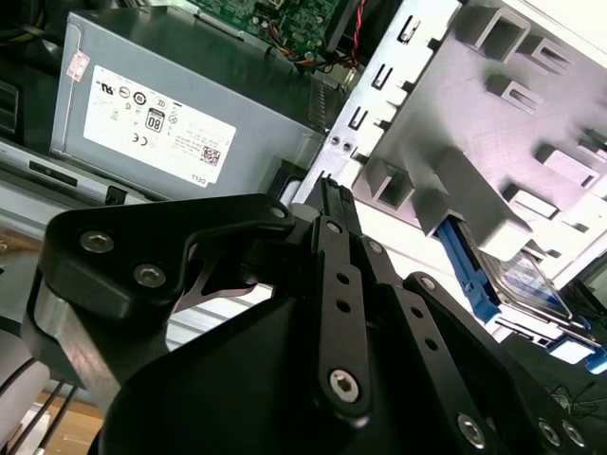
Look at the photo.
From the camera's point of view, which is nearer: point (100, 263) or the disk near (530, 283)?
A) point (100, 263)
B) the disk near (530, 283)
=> A
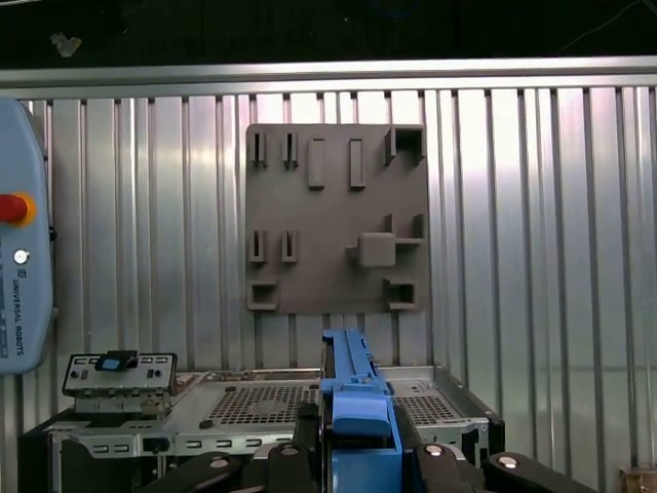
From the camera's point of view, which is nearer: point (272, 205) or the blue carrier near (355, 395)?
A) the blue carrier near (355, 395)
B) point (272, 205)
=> A
